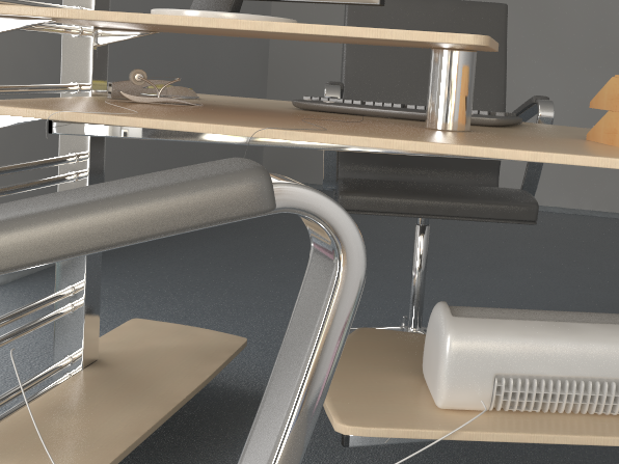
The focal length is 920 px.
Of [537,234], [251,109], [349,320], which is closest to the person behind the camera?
[349,320]

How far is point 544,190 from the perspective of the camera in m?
5.75

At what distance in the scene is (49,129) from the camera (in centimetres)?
148

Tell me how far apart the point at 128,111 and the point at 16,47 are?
1.86 m

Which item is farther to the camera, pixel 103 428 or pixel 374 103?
pixel 374 103

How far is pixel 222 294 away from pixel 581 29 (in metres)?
3.33

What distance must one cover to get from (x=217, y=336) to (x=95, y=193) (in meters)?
1.96

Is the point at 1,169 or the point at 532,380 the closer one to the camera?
the point at 532,380

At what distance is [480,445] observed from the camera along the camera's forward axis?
6.87 ft

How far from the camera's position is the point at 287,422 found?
44 cm

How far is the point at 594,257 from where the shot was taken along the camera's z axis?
14.2ft

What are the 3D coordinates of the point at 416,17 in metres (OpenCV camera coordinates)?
(0.32, -0.63, 2.67)

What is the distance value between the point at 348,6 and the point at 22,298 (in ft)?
4.70

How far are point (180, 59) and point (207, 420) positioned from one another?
2.80 metres

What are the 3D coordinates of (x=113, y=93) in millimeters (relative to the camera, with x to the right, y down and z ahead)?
(-394, -279, 1871)

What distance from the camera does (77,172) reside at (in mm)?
1985

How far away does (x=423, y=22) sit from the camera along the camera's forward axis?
267 centimetres

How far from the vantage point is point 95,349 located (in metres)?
2.10

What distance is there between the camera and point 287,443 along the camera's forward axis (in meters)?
0.44

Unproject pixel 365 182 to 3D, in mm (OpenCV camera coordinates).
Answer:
(138, -124, 2273)

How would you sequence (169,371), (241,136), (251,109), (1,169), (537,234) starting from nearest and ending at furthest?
1. (241,136)
2. (1,169)
3. (251,109)
4. (169,371)
5. (537,234)

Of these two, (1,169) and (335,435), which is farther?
(335,435)

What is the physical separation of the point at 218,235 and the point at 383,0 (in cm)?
293
